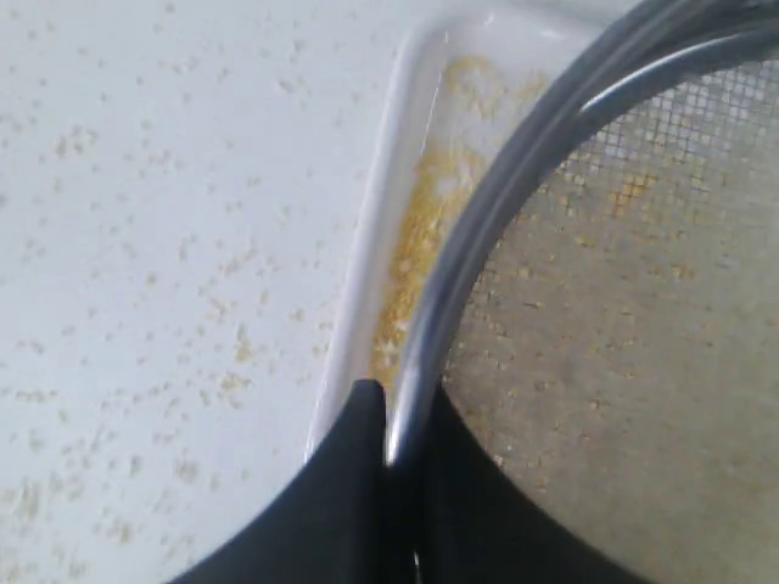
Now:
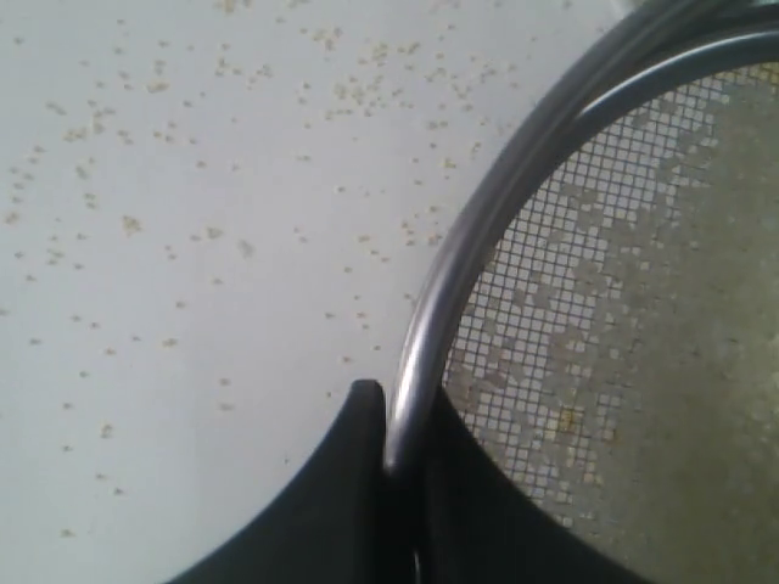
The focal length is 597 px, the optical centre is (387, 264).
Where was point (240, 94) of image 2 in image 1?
out of view
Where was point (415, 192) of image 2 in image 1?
out of view
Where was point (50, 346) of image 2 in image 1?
out of view
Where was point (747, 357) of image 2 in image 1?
out of view
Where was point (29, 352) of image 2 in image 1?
out of view
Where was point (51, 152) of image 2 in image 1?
out of view
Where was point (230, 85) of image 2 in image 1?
out of view
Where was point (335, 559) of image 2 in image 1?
on the gripper
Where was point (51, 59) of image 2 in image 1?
out of view
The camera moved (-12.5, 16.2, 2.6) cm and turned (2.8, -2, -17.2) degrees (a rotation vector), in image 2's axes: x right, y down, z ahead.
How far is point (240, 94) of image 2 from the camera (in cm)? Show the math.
Same point in image 1: out of view, so can't triangulate
Depth ≈ 17.4 cm
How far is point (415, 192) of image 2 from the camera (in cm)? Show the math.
Same point in image 1: out of view, so can't triangulate
Depth ≈ 17.9 cm
